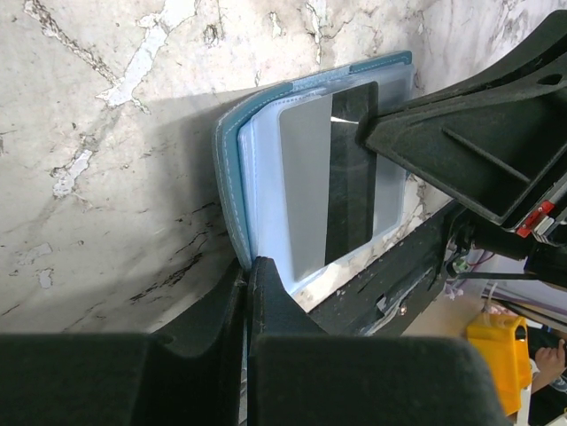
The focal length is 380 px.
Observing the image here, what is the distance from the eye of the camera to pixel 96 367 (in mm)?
31

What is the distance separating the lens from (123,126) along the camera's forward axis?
10.5cm

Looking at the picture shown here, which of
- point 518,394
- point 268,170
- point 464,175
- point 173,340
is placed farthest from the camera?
point 518,394

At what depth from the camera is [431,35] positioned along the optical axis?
9.44 inches

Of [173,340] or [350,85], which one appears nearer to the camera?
[173,340]

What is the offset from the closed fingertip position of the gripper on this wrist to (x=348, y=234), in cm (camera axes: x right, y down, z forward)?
(4.6, -0.9, 4.7)

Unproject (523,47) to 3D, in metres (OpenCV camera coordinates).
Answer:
(0.119, -0.082, 0.194)

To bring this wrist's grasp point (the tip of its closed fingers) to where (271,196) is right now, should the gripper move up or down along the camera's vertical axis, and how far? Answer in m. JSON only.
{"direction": "up", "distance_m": 0.026}

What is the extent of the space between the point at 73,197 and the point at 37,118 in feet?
0.071

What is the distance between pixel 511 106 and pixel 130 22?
0.162 m

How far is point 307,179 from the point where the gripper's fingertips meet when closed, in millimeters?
41

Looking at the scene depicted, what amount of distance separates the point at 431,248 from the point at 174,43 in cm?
33.6

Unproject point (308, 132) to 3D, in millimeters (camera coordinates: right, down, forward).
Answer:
(10, -31, 149)

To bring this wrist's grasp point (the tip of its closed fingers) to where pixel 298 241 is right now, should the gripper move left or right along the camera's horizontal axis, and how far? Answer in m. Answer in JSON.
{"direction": "right", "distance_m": 0.019}

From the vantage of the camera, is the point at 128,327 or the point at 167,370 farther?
the point at 128,327

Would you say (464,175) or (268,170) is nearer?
(268,170)

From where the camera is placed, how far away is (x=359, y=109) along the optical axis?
0.172 metres

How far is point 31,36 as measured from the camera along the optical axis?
0.083 metres

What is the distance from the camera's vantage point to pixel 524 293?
716 millimetres

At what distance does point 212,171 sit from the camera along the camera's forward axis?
0.136 meters

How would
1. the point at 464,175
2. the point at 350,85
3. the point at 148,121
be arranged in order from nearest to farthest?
1. the point at 148,121
2. the point at 350,85
3. the point at 464,175

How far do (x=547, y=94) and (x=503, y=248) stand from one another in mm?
300

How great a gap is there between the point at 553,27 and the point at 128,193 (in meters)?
0.212

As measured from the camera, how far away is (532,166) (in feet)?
0.597

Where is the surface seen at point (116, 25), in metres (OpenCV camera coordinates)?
(-0.043, -0.048, 0.096)

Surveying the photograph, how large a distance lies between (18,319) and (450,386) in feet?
0.357

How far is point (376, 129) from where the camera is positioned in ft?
0.568
